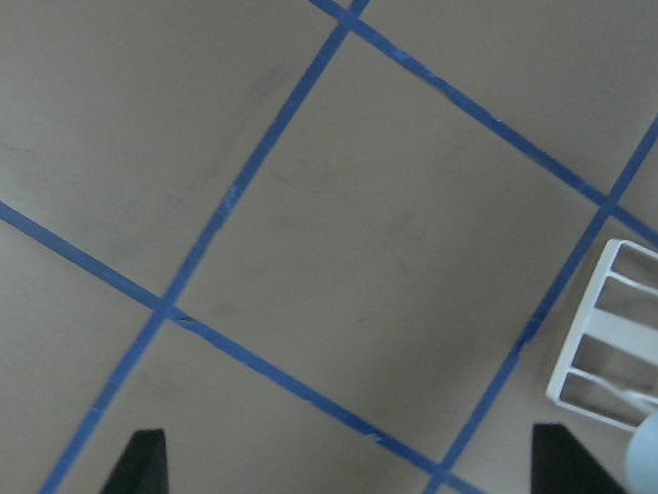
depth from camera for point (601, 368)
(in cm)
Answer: 47.0 cm or so.
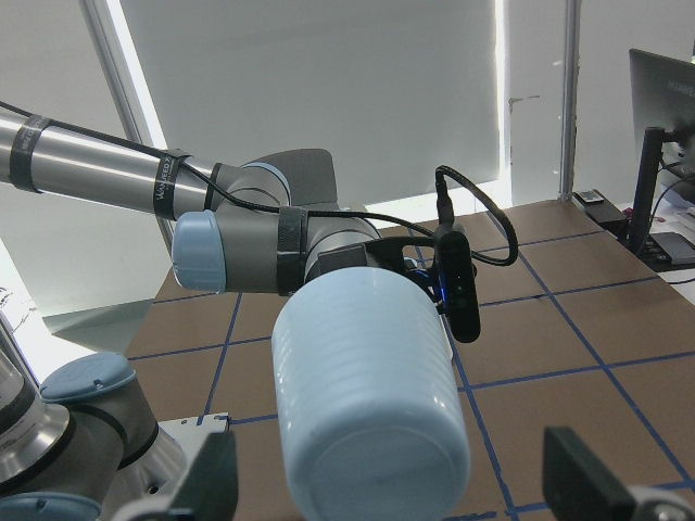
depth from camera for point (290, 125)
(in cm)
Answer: 241.2 cm or so.
